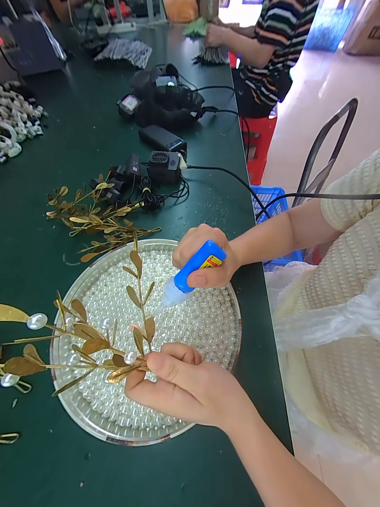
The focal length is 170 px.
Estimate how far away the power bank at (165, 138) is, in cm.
54.8
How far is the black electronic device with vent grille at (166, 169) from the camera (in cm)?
44.7
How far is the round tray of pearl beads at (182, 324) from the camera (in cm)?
26.9
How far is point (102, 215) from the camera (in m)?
0.308
